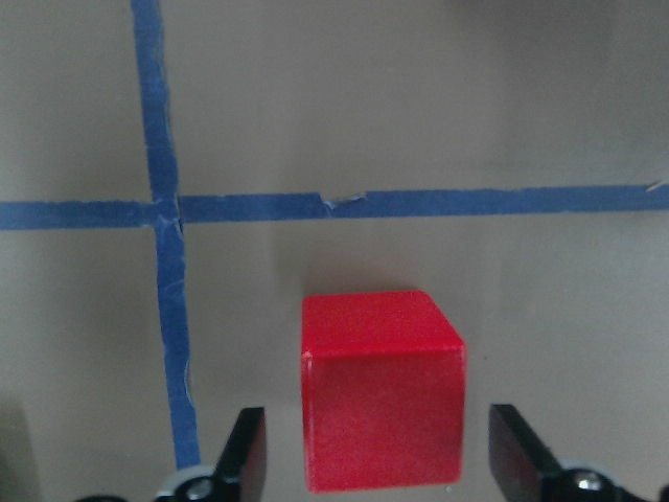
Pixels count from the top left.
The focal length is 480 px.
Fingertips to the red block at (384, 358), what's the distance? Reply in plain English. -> The red block at (384, 358) sits 3.3 centimeters from the gripper's fingertips.
